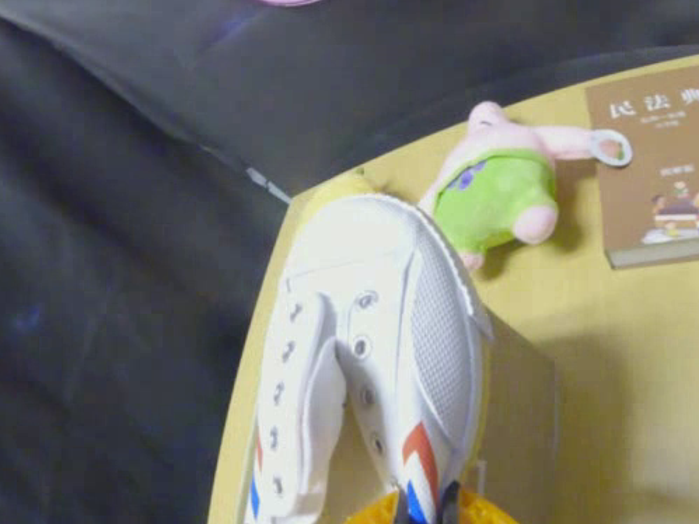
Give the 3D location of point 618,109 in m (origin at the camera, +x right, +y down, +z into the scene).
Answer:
(0.290, -0.211, 0.432)

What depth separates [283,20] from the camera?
0.68m

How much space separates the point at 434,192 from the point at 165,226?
2.122 ft

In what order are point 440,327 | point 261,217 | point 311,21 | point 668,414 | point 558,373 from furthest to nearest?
1. point 261,217
2. point 311,21
3. point 558,373
4. point 668,414
5. point 440,327

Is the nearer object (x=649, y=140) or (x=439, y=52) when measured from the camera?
(x=649, y=140)

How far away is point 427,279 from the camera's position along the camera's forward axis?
0.476 feet

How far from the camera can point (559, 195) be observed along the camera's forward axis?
1.511 ft

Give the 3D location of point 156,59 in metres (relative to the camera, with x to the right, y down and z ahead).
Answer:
(-0.402, -0.471, 0.781)

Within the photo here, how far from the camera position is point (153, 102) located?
0.88 metres

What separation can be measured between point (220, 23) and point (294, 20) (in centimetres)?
14.2

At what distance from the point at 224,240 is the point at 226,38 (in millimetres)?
490

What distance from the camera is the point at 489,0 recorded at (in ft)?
1.86

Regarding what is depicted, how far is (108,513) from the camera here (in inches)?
25.46

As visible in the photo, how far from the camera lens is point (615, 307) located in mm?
356

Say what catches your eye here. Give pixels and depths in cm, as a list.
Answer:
- plush toy (503,191): 39.6 cm

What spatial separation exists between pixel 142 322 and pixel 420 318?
816 mm

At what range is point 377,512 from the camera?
115 mm

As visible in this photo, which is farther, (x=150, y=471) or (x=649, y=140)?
(x=150, y=471)
